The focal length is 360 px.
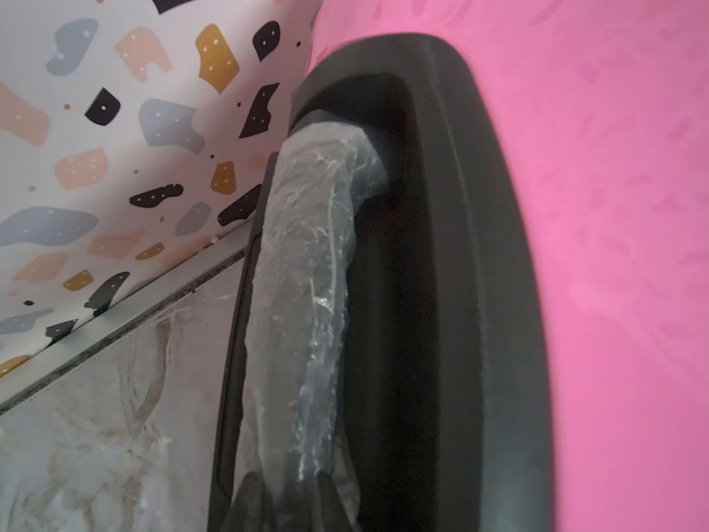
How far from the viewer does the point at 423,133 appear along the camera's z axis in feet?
0.347

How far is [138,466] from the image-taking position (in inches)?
9.42

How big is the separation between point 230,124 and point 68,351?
0.222 meters

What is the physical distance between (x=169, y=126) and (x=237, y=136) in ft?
0.193

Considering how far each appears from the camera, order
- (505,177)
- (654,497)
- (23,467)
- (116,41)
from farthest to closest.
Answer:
(23,467)
(116,41)
(505,177)
(654,497)

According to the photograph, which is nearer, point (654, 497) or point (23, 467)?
point (654, 497)

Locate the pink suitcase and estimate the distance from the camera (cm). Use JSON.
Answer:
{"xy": [670, 235], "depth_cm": 9.0}

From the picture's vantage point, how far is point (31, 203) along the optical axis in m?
0.182

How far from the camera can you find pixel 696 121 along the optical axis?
0.309 feet

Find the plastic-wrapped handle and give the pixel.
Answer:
(301, 289)

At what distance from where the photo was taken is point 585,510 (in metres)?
0.076

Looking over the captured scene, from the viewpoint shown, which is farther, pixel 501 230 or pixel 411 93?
pixel 411 93

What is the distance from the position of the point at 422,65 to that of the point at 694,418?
0.100 m

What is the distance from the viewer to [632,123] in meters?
0.099

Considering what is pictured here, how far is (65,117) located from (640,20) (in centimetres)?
23.0

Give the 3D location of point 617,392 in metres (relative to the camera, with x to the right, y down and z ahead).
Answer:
(0.053, 0.025, 0.082)

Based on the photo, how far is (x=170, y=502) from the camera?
23.6 centimetres

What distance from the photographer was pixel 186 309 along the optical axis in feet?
0.959

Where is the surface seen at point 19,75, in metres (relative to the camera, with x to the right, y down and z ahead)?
(-0.152, -0.082, 0.142)
